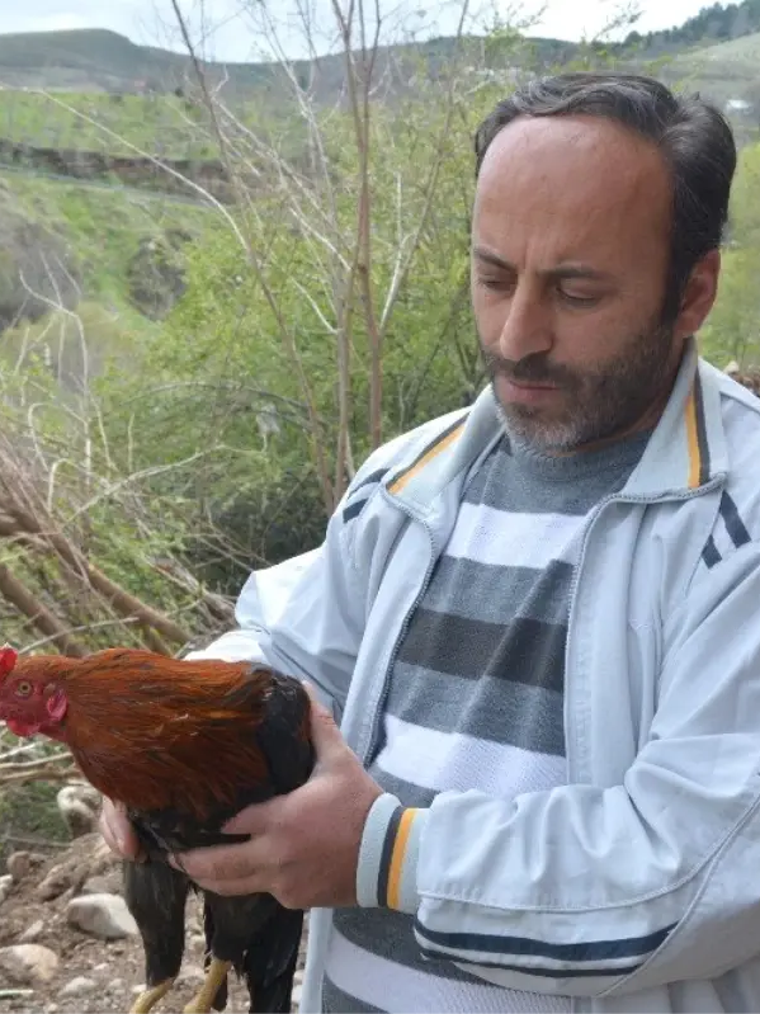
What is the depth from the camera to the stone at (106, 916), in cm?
359.4
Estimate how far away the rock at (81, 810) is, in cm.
478.1
